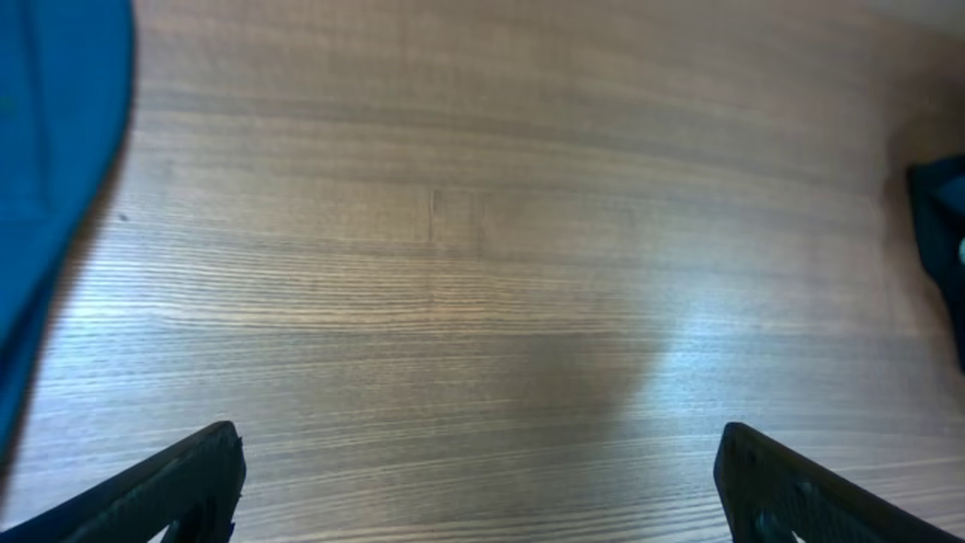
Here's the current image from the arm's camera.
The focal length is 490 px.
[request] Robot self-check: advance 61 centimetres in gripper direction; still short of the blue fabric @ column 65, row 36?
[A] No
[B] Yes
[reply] [A]
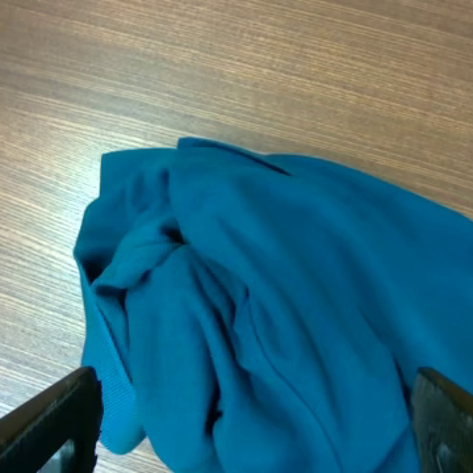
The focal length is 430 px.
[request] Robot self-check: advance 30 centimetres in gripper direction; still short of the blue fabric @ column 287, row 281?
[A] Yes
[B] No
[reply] [B]
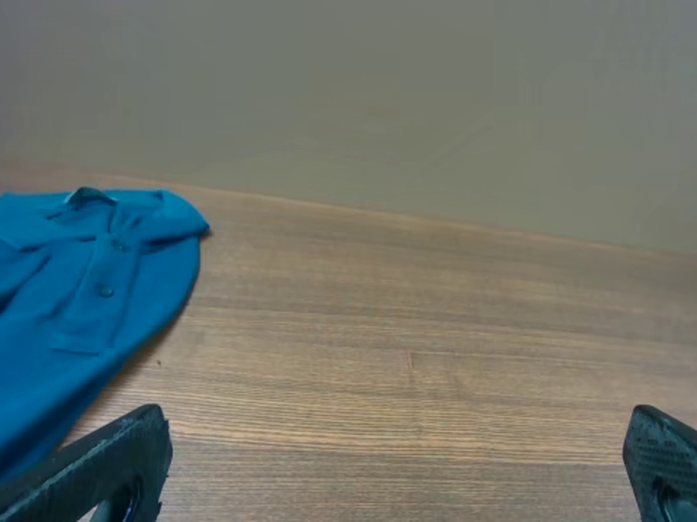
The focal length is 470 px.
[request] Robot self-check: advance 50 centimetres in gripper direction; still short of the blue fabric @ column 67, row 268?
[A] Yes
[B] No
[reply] [B]
